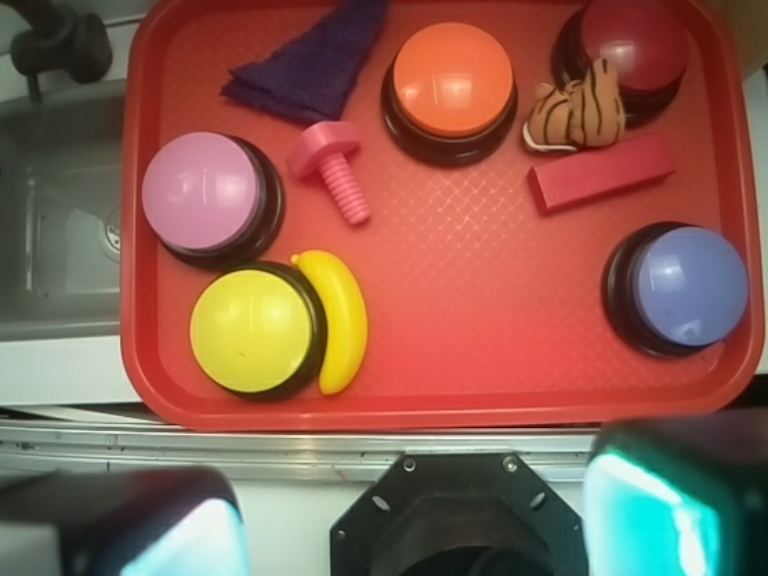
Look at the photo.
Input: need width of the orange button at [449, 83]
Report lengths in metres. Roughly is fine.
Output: 0.07 metres
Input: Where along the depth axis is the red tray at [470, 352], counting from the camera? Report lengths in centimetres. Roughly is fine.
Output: 29 centimetres
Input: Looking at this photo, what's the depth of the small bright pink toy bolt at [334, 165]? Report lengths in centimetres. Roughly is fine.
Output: 27 centimetres
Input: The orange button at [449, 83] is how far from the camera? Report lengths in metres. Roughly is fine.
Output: 0.26 metres
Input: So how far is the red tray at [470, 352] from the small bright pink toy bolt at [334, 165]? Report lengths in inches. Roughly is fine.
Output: 6 inches
